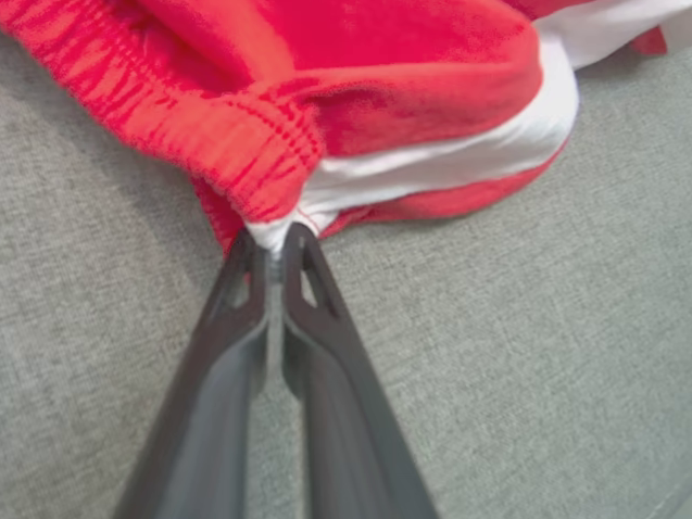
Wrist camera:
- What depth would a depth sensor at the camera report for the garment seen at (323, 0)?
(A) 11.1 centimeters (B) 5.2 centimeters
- A
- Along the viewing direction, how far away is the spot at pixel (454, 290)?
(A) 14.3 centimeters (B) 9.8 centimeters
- A
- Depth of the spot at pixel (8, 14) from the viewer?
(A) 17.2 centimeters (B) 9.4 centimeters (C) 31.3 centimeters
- B
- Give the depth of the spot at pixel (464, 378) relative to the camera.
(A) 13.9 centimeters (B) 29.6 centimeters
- A
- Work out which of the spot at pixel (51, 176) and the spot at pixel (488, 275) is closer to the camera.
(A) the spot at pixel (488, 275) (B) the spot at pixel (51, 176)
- B
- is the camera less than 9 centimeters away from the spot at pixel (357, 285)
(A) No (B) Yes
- A
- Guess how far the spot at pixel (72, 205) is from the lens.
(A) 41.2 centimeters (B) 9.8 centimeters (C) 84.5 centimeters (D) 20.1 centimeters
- B
